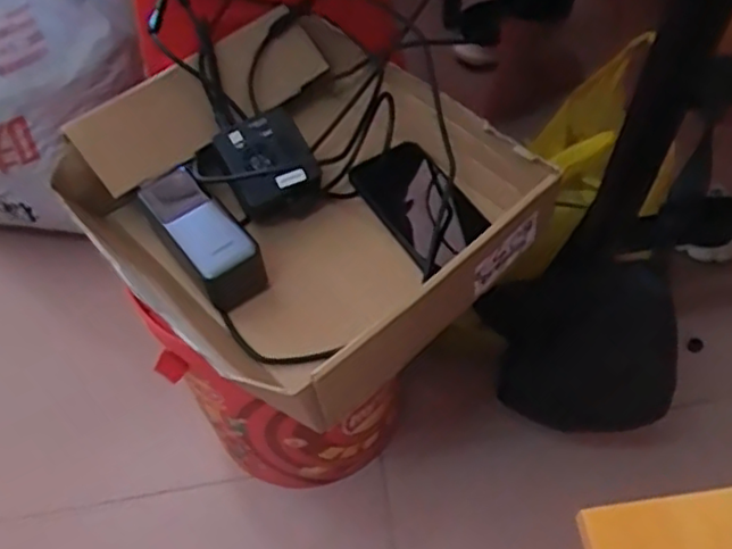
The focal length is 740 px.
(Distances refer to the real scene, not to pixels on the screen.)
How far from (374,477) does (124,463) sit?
0.306 metres

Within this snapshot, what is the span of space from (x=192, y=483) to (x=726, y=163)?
2.836ft

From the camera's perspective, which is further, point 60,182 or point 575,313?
point 575,313

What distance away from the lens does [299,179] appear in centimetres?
65.8

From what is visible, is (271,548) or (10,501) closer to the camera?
(10,501)

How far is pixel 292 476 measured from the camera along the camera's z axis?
0.853 meters

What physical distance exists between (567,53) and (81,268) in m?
0.784

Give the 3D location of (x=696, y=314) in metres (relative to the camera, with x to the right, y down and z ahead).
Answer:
(0.442, 0.053, 0.988)

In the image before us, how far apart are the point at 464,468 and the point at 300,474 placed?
0.702ft

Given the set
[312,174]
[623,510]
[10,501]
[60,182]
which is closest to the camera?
[623,510]

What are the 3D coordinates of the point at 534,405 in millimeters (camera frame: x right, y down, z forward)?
(176, 137, 770)

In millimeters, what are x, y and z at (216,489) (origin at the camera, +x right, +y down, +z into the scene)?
(-186, 268, 915)

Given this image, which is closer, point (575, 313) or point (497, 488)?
point (575, 313)

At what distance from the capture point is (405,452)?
36.27 inches

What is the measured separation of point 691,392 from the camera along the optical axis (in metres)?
0.939

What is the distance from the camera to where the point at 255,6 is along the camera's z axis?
74.1 centimetres

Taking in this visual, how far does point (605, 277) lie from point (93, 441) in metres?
0.597

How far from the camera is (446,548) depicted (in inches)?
37.60

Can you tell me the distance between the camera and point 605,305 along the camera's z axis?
69.2 centimetres

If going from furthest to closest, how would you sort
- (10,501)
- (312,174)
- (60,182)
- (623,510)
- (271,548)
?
(271,548)
(10,501)
(312,174)
(60,182)
(623,510)

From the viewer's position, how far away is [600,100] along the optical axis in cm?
91.6

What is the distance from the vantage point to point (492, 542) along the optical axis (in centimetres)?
94.6

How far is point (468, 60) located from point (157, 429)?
0.809 metres
